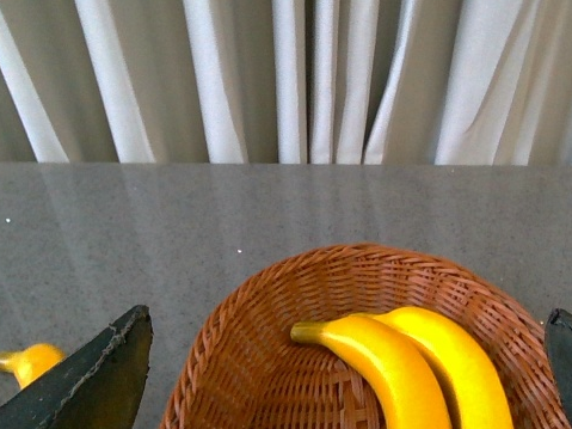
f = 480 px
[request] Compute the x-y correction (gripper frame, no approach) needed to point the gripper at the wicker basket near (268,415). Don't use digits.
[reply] thirty-seven millimetres to the left, two hundred twelve millimetres down
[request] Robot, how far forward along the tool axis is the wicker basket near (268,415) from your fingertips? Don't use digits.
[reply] one hundred thirty-six millimetres
